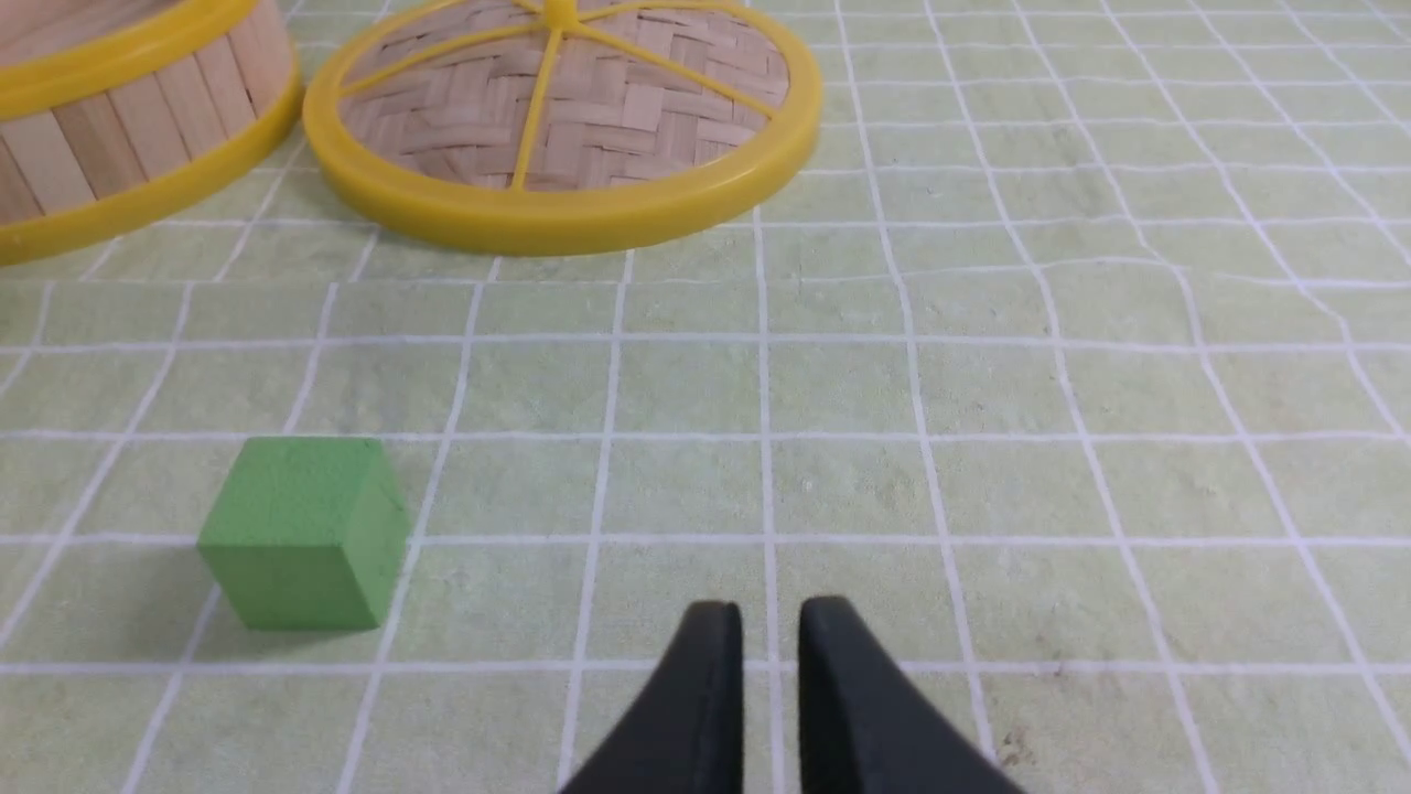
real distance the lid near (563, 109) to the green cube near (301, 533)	21.7 centimeters
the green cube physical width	5.0 centimeters
